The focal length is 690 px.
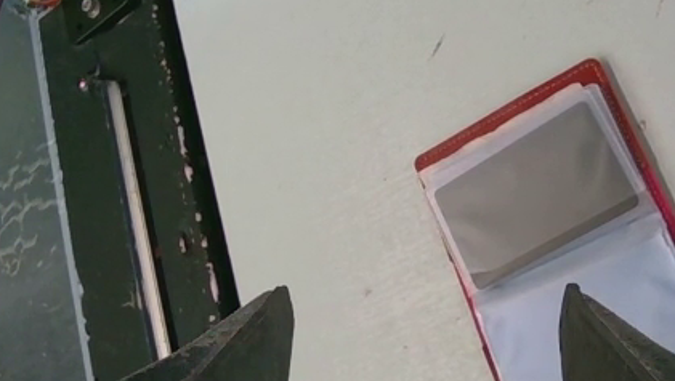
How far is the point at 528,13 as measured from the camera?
1.098 ft

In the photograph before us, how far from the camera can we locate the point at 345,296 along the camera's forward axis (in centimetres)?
37.5

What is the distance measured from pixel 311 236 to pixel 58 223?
0.225 meters

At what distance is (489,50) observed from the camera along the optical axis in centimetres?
34.5

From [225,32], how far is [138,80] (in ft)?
0.261

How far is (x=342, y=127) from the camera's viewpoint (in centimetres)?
39.2

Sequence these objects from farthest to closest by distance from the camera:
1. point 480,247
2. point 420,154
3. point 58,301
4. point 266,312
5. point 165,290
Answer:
point 58,301 → point 165,290 → point 420,154 → point 480,247 → point 266,312

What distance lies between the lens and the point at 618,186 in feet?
0.940

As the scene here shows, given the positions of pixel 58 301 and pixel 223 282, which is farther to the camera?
pixel 58 301

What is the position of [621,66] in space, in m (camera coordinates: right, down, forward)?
(0.129, -0.057, 0.303)

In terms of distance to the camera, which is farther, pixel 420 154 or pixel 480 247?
pixel 420 154

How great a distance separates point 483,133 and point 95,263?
0.963 ft

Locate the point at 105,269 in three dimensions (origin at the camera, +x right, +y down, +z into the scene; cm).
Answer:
(-15.4, 5.4, 48.6)

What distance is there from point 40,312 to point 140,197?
0.122 metres

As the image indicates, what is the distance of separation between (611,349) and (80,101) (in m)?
0.489

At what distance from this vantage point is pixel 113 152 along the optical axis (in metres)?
0.499

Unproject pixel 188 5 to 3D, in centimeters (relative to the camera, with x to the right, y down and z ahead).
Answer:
(-9.7, -12.3, 48.4)

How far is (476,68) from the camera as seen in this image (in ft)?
1.139

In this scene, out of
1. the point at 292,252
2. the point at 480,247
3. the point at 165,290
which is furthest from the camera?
the point at 165,290

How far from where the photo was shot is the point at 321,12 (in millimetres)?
414

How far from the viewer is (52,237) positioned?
52.7 centimetres

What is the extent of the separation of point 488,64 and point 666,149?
0.324 ft

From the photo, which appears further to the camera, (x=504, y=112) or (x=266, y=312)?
(x=504, y=112)
